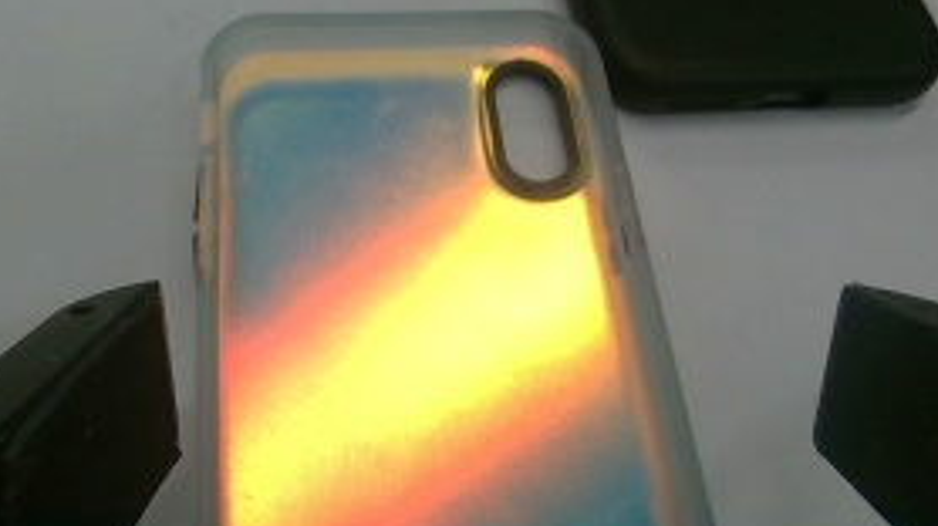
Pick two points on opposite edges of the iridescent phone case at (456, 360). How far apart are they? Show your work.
Real size ≈ 7.8 cm
Endpoints: (204, 360), (669, 360)
Apparent size = 669 - 204 = 465 px
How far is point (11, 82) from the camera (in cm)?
13.6
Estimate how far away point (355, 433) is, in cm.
11.5
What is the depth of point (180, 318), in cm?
12.1
